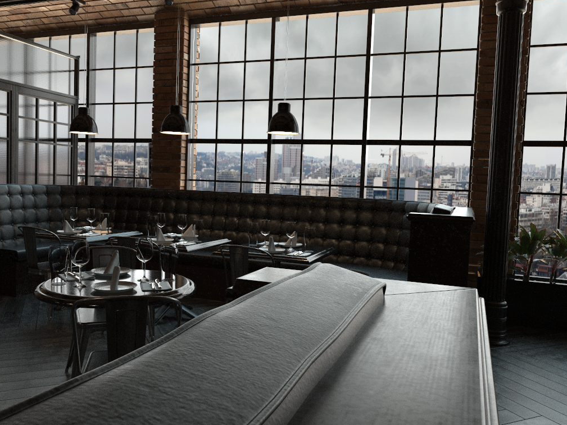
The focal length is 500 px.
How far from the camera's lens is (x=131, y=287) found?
104 inches

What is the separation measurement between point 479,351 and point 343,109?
572 centimetres

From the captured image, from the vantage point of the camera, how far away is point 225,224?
238 inches

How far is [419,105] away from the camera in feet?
19.0

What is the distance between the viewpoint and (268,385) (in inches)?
15.9

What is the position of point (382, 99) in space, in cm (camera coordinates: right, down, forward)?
(118, -135, 595)

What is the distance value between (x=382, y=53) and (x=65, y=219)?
4.07 m

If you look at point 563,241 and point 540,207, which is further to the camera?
point 540,207

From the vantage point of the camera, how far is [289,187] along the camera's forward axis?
6.41 m

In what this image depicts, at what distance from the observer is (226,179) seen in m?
6.72

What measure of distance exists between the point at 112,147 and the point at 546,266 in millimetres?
5914

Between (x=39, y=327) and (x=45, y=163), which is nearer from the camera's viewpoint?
(x=39, y=327)

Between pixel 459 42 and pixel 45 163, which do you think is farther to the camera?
pixel 45 163

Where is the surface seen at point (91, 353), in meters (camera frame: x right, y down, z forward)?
(-0.96, 0.70, 2.48)

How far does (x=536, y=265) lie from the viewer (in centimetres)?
544

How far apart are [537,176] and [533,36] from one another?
1.51 meters

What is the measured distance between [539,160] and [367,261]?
216 centimetres

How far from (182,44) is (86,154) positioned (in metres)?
2.26

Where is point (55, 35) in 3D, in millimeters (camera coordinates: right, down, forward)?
(-3448, -2684, 7536)

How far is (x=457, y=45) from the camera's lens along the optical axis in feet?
18.5

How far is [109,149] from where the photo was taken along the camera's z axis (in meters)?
7.38

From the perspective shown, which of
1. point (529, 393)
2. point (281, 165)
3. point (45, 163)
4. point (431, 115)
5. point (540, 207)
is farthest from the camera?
point (45, 163)

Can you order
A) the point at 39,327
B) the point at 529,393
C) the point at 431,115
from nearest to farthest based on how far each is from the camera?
the point at 529,393
the point at 39,327
the point at 431,115
